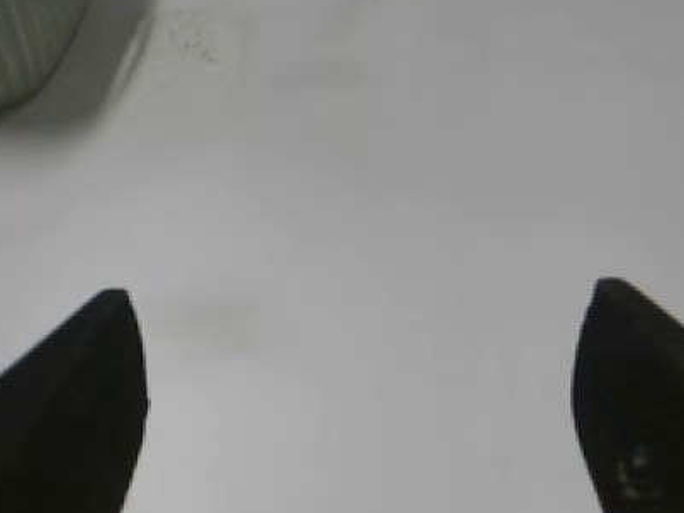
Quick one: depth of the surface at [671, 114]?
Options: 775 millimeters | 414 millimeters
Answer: 414 millimeters
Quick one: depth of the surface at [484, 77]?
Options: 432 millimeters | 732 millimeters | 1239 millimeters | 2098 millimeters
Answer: 432 millimeters
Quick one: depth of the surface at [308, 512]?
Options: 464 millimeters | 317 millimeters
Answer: 317 millimeters
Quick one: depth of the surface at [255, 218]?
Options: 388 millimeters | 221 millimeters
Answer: 388 millimeters
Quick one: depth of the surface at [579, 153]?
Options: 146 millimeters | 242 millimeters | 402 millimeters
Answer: 402 millimeters
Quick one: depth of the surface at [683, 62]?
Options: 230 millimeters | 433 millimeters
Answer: 433 millimeters
